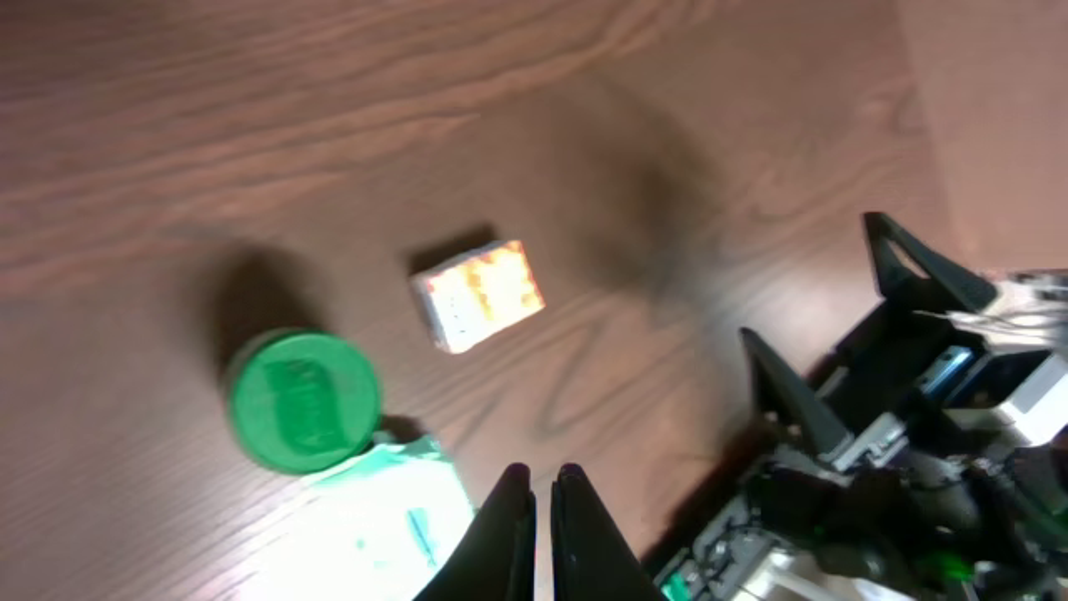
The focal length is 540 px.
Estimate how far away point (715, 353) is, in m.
0.508
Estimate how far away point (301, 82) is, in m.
0.322
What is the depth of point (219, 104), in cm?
30.0
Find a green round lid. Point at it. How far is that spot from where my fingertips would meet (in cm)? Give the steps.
Where the fingertips would meet: at (532, 493), depth ≈ 9.5 cm
Green round lid: at (306, 398), depth ≈ 24.5 cm
Forward = object depth - fingertip depth = 24.5 - 9.5 = 15.0 cm
Right of the fingertips ≈ -10.4 cm
Down from the fingertips ≈ 1.0 cm
Distance = √(forward² + right² + down²) = √(15.0² + (-10.4)² + 1.0²) = 18.3 cm
